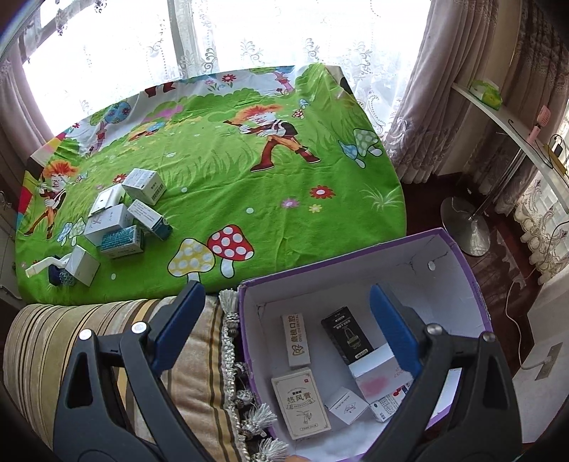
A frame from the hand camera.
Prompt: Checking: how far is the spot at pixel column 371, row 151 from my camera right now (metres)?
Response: around 0.338 metres

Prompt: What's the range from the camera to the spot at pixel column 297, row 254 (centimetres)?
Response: around 25.9 centimetres

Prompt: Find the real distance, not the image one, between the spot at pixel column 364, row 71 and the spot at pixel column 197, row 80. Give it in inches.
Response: around 24.3 inches

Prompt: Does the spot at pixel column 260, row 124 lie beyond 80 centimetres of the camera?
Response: no

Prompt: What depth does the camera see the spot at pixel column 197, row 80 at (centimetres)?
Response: around 53.8 centimetres

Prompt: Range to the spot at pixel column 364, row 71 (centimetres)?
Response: around 67.8 centimetres

